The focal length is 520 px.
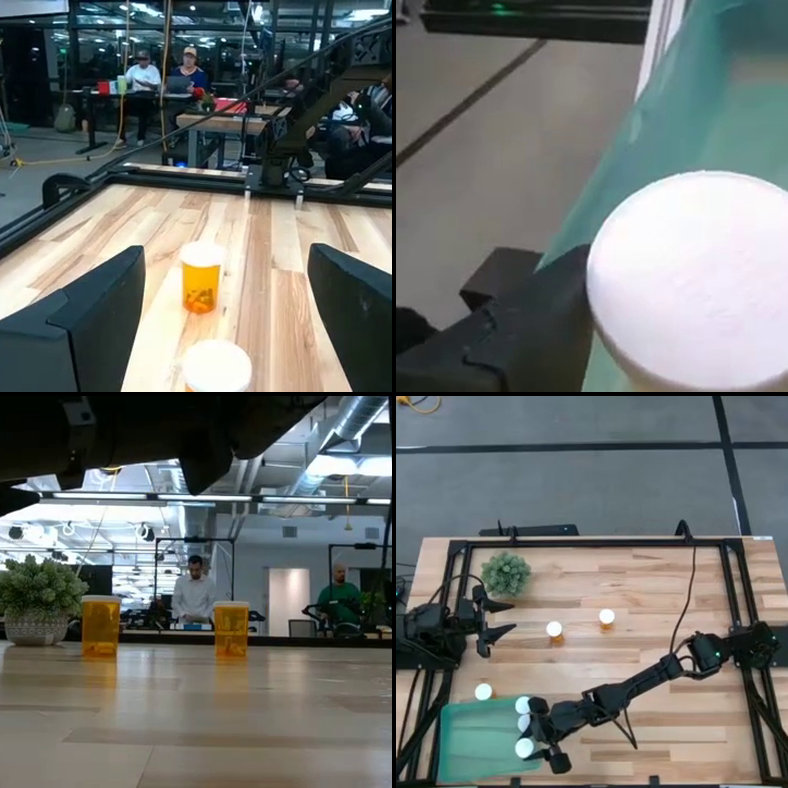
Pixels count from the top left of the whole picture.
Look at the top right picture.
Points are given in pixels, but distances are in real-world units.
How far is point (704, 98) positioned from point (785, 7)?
2.96 inches

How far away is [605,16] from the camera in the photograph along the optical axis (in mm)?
379

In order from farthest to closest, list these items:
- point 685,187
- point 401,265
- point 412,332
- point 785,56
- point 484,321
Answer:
1. point 401,265
2. point 412,332
3. point 785,56
4. point 685,187
5. point 484,321

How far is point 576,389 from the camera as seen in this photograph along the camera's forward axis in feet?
0.30

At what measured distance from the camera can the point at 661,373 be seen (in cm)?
7.7

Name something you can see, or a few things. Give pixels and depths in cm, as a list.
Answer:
- white cap (713, 276): 8.5 cm

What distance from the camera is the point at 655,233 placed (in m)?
0.09

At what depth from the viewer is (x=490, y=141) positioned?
1777mm

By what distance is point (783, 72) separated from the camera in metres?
0.29

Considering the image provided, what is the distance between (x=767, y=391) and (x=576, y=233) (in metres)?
0.09

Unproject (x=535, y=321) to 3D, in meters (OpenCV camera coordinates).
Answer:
(-0.007, 0.017, 0.072)

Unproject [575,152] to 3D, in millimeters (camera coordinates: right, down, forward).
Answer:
(-46, -137, 1612)

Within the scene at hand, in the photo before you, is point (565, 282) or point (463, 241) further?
point (463, 241)

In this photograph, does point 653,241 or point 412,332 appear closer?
point 653,241

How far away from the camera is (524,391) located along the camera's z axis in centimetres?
6.7

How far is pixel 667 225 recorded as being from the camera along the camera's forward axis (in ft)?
0.30

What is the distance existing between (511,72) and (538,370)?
84.81 inches

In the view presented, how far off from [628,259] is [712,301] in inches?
0.65
